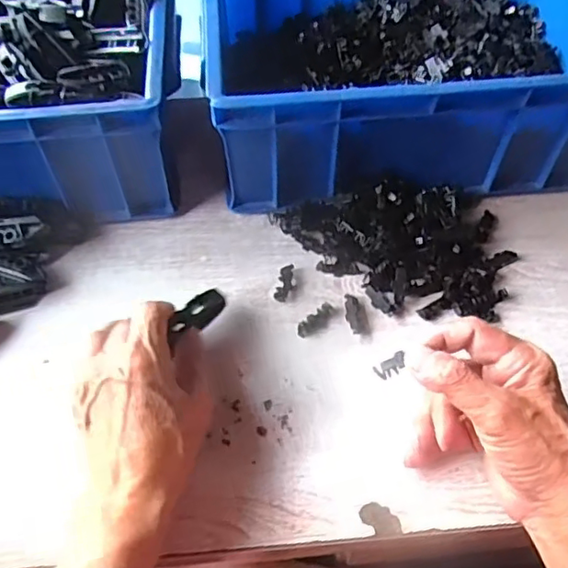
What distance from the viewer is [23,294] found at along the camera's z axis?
472mm

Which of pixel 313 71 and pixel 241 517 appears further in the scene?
pixel 313 71

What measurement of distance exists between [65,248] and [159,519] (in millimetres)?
267

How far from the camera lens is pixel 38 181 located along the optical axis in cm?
47.7

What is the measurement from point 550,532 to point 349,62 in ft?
1.52

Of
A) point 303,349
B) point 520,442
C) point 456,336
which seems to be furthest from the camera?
point 303,349

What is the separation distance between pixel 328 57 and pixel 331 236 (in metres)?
0.21

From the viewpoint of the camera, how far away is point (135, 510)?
0.33 metres

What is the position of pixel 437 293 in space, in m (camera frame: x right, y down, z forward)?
(0.123, 0.008, 0.468)

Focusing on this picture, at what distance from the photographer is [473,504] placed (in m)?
0.38

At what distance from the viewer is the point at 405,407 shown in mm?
418

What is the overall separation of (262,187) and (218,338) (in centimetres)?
14.3

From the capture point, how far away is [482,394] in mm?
324

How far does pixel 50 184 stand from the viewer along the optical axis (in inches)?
18.87

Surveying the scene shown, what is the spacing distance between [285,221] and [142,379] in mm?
216

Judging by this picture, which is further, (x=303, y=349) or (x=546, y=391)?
(x=303, y=349)

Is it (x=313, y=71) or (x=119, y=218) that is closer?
(x=119, y=218)

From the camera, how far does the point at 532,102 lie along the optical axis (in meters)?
0.45

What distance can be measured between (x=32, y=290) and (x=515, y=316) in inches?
15.37

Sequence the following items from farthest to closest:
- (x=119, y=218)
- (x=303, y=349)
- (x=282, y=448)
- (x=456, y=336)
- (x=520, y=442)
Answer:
(x=119, y=218) → (x=303, y=349) → (x=282, y=448) → (x=456, y=336) → (x=520, y=442)

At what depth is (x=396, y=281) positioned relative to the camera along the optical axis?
468 millimetres

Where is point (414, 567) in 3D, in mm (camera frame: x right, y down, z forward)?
(119, 260, 535)

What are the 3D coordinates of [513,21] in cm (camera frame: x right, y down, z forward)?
(22.4, -25.7, 57.1)
